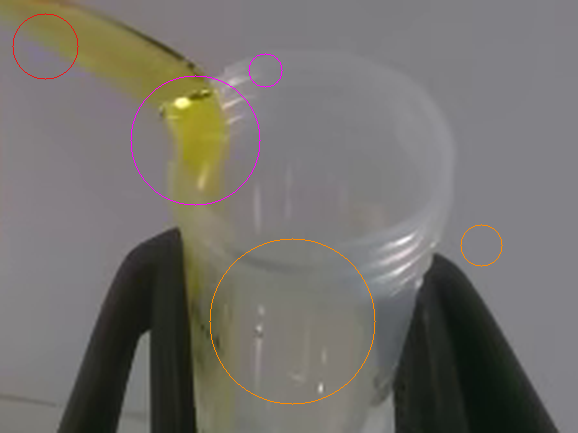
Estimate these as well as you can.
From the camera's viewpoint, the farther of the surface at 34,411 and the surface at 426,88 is the surface at 34,411.
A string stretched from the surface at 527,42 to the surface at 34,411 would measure 0.312 meters.
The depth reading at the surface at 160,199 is 0.370 meters.
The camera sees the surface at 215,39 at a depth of 0.329 meters.
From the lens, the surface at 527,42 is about 0.329 meters away.
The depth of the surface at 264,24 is 0.326 meters.
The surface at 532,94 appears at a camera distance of 0.340 meters.
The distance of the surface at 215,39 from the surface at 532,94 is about 0.125 meters.
